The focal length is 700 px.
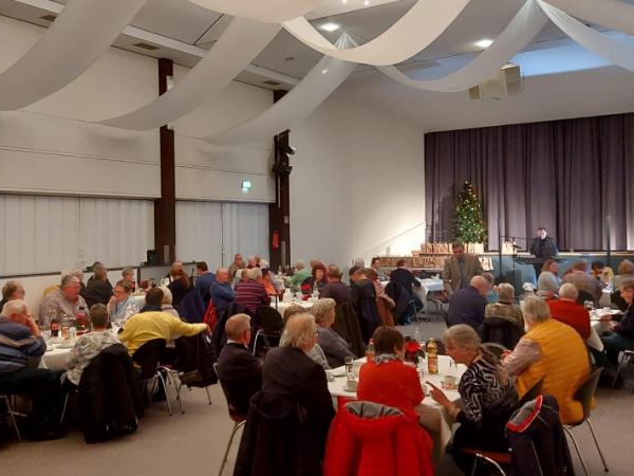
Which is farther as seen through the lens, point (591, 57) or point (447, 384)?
point (591, 57)

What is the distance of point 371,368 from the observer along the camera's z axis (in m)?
3.57

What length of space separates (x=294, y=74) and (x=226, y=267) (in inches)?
165

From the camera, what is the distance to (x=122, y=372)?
5189mm

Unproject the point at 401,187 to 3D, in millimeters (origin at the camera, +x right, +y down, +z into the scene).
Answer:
(2192, -1314, 18460)

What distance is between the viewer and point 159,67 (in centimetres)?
1232

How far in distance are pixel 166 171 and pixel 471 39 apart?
5823 mm

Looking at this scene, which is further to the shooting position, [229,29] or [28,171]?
[28,171]

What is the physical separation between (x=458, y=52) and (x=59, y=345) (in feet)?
31.6

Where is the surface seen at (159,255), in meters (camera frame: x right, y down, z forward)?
(-2.83, 0.31, 12.41)

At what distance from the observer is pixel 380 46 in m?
6.92

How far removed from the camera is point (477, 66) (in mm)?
9744

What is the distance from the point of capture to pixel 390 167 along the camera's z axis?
18035mm

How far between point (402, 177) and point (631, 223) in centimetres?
557

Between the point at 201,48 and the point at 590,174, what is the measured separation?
1039 centimetres

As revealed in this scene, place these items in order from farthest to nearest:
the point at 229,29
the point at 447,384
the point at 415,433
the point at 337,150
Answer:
the point at 337,150 → the point at 229,29 → the point at 447,384 → the point at 415,433

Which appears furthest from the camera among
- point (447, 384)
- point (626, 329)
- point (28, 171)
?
point (28, 171)

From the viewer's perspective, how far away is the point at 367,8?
33.3 feet

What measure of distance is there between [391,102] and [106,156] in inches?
310

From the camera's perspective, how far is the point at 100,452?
507cm

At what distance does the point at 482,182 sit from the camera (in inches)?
741

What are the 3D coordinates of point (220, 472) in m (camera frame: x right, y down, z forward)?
(-0.61, 1.47, 4.37)

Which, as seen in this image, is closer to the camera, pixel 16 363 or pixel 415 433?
pixel 415 433
